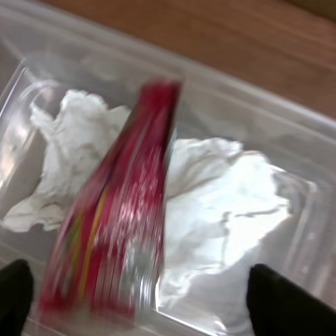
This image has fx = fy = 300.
Prompt: Find the left/right offset of the red snack wrapper at (120,205) relative to the tips of the gripper.
Response: 0.4 in to the left.

Prompt: With 4 in more along my pointing direction, would I still be short of the red snack wrapper at (120,205)? (Y/N)
Response: N.

